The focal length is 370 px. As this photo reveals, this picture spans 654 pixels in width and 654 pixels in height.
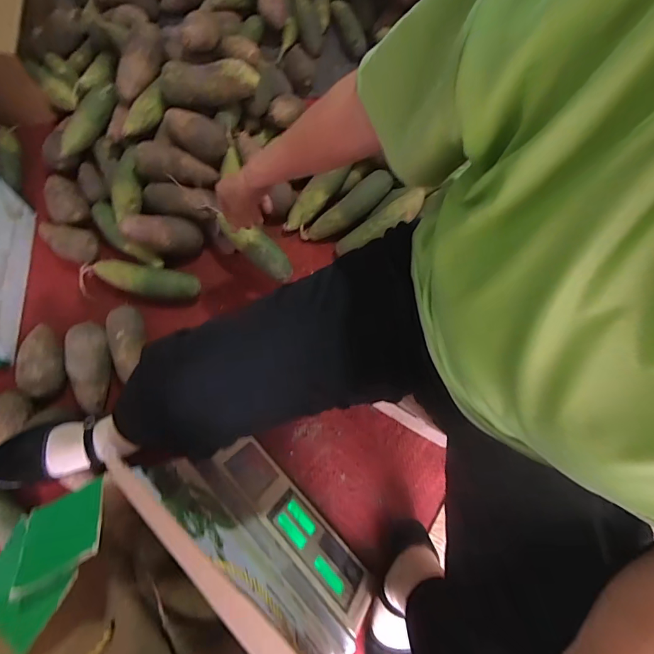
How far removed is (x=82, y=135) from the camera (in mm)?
740

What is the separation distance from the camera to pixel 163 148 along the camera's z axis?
0.68 metres

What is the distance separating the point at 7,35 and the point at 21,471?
1.15 meters

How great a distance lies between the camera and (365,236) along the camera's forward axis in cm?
75.4

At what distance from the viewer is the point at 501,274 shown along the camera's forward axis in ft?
0.78

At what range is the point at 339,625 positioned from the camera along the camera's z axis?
544mm

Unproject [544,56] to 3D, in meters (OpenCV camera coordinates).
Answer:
(0.100, -0.126, 0.177)

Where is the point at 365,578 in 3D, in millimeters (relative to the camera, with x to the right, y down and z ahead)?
(58, 401, 616)

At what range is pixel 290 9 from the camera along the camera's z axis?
942mm

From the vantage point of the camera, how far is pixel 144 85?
0.71m

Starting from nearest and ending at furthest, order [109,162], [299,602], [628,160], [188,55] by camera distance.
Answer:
[628,160]
[299,602]
[188,55]
[109,162]

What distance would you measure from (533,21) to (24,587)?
456 mm

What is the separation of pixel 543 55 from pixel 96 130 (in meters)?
0.89

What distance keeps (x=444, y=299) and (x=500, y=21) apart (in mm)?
170

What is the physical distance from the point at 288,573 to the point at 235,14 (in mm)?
1283

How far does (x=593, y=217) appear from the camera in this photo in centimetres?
18.2

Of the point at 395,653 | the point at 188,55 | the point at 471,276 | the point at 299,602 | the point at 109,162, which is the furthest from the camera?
the point at 109,162

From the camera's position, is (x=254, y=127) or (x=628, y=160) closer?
(x=628, y=160)

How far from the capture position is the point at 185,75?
0.67m

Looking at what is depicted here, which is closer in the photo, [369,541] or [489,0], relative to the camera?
[489,0]

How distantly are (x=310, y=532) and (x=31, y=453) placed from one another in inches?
17.99

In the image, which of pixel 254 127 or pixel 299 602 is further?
pixel 254 127

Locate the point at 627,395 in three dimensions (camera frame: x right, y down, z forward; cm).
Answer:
(15.9, 3.6, 21.3)
